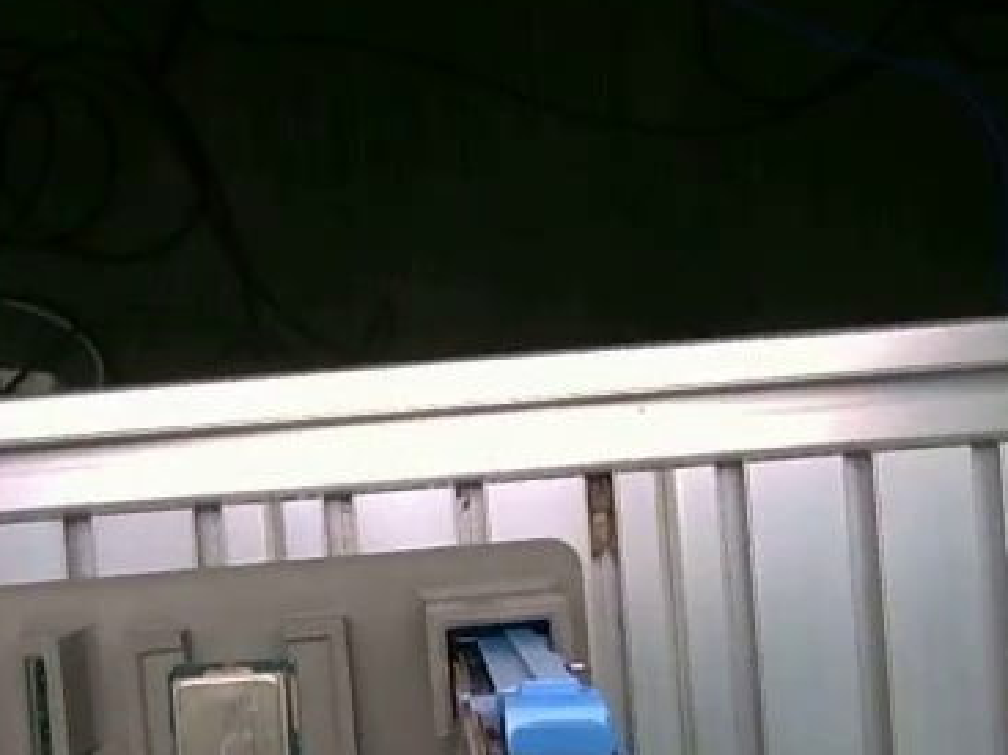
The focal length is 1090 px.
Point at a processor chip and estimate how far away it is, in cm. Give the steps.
Location: (232, 712)
Edge pixels: (174, 730), (295, 726)
Span in pixels = √((295 − 174)² + (730 − 726)²) = 121 px
Real span ≈ 3.5 cm
Distance from the camera = focal length × real span / span in pixels = 1090 × 3.5 / 121 = 31.5 cm
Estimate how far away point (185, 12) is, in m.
1.15
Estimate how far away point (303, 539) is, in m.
0.33
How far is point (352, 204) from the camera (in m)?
1.15
